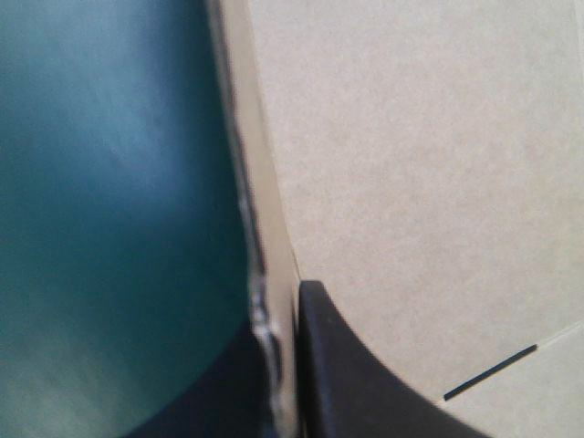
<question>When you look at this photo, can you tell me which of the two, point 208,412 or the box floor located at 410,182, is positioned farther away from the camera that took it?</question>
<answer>box floor located at 410,182</answer>
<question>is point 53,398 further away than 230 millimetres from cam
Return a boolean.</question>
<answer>False</answer>
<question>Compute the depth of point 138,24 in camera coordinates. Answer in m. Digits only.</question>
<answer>0.189</answer>
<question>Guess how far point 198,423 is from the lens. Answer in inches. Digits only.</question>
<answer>2.4</answer>
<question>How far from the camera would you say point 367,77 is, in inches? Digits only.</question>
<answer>8.5</answer>
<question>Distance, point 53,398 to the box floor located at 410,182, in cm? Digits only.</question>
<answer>18.2</answer>
